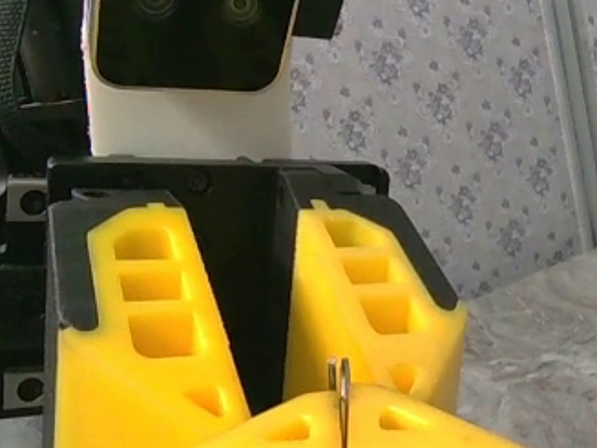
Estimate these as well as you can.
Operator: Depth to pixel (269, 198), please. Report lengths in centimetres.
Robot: 17 centimetres
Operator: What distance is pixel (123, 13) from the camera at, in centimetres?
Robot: 15 centimetres
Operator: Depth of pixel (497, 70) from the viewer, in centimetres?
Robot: 85 centimetres
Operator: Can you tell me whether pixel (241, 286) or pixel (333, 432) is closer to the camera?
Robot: pixel (333, 432)
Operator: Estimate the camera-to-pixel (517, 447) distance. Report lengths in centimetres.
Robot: 8 centimetres
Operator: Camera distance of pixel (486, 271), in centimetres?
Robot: 91 centimetres
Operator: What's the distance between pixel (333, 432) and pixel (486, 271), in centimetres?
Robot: 86 centimetres
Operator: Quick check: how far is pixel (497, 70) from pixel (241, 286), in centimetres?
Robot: 75 centimetres
